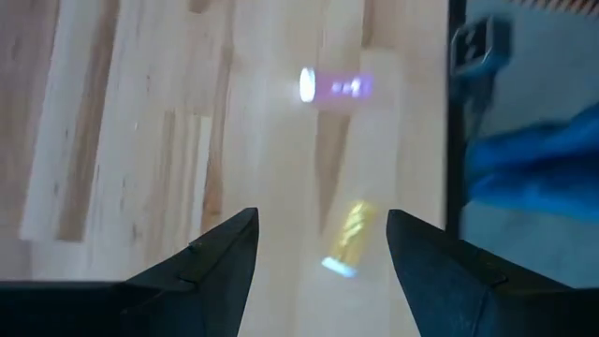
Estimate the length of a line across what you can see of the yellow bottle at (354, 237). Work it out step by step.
True size: about 7.0 cm
Edge pixels: (336, 272), (372, 206)
Apparent size = sqrt((372 - 336)^2 + (272 - 206)^2) = 75 px
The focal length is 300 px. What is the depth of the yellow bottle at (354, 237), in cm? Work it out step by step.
Depth = focal length * true size / apparent size = 300 * 7.0 / 75 = 28.0 cm
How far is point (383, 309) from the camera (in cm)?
28.4
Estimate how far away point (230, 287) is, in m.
0.073
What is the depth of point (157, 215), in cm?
25.2
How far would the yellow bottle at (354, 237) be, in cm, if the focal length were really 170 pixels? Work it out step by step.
Depth = focal length * true size / apparent size = 170 * 7.0 / 75 = 15.9 cm
